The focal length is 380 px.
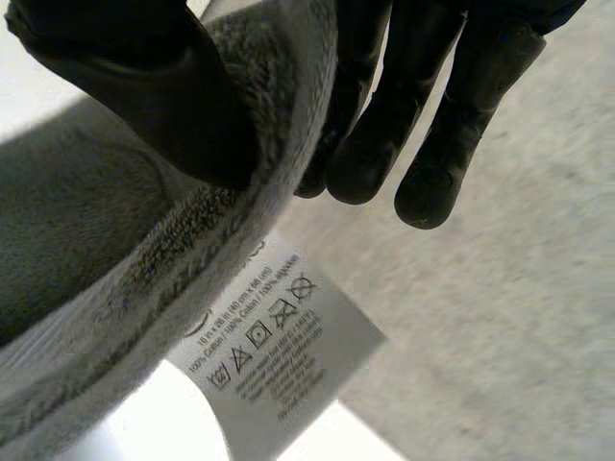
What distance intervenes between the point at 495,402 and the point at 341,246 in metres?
0.374

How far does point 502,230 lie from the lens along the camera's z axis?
2.122ft

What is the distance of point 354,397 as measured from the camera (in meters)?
0.706

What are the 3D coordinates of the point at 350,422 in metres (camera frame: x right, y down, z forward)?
(0.082, 0.347, 0.671)

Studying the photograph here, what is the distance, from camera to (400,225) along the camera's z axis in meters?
0.713

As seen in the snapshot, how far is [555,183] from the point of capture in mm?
623

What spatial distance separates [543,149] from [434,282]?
291mm

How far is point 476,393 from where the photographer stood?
2.078ft

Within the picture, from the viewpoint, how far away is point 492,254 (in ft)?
2.127

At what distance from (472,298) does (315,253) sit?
30.0 centimetres

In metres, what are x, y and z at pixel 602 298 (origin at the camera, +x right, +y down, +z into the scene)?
(0.462, 0.110, 0.581)

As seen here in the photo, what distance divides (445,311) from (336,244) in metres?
0.234

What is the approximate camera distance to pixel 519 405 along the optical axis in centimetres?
60.7

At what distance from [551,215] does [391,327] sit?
1.079 feet

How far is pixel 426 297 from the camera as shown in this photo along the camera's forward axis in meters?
0.681

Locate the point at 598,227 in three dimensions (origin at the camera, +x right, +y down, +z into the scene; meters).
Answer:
(0.465, 0.000, 0.593)

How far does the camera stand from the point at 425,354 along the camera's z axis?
670mm

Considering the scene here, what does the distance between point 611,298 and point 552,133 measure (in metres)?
0.278
